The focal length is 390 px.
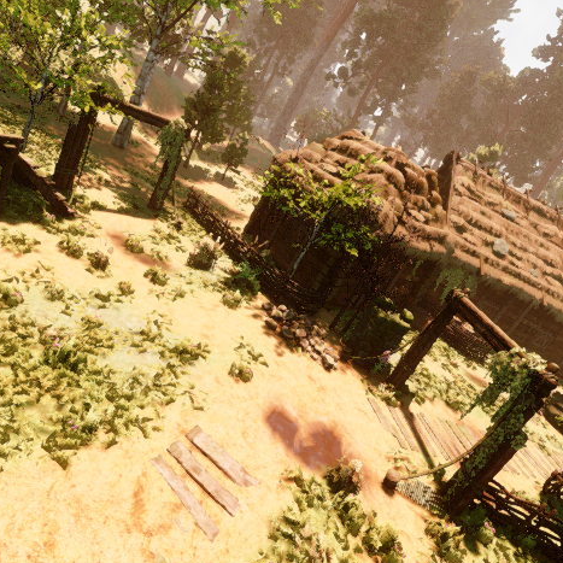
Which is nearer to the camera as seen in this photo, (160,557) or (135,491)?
(160,557)

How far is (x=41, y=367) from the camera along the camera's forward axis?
6.54 meters

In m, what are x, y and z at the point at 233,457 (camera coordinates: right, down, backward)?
(-0.85, 3.04, -7.03)

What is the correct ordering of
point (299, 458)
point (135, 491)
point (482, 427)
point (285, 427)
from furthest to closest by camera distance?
point (482, 427) → point (285, 427) → point (299, 458) → point (135, 491)

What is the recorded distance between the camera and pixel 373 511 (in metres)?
7.51

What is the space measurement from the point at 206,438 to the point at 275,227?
38.4 feet

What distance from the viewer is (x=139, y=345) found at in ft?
26.7

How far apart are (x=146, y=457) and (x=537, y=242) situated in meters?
22.3

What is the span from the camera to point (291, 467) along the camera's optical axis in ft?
24.5

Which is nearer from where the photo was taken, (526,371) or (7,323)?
(7,323)

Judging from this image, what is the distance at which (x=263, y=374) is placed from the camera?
9501 mm

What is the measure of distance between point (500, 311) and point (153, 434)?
1925 centimetres

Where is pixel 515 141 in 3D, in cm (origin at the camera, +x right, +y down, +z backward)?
(3210, -1938, -5194)

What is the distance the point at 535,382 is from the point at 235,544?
20.2 feet

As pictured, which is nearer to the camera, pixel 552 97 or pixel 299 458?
pixel 299 458

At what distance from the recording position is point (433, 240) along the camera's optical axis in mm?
16172

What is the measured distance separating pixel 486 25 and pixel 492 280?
7954 centimetres

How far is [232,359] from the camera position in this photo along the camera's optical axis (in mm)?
9359

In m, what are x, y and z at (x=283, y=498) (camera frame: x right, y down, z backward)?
(0.03, 3.50, -6.62)

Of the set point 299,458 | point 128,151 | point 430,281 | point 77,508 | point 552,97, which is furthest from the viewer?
point 552,97

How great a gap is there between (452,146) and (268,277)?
196ft

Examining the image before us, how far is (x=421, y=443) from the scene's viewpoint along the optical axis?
407 inches

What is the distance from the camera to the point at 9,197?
991 cm
